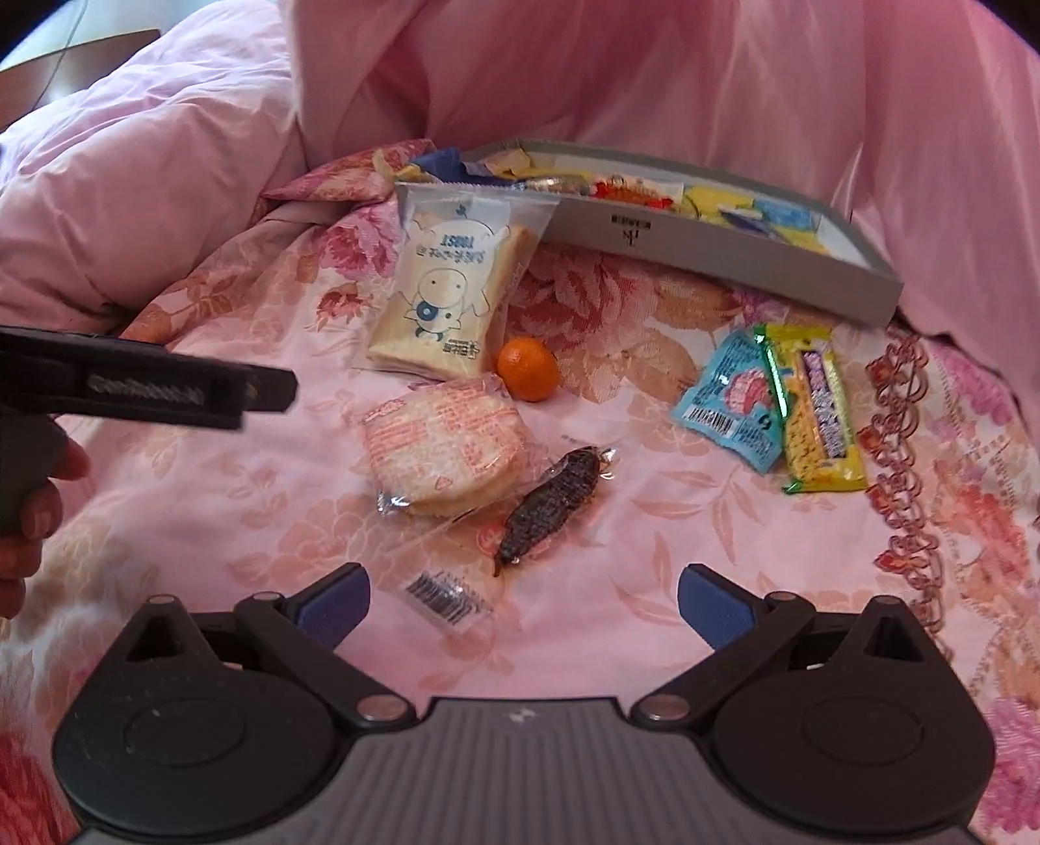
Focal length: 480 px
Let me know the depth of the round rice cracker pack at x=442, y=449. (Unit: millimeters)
The depth is 206 mm.
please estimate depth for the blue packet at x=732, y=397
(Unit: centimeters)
The depth is 25.6 cm.
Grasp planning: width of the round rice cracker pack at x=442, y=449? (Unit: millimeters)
Probably around 72 mm.
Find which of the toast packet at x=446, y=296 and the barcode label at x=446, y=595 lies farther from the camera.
The toast packet is farther.
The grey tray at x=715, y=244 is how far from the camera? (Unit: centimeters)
The grey tray at x=715, y=244 sits about 24.7 cm away.
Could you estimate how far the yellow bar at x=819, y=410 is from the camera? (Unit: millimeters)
It's about 237 mm away.
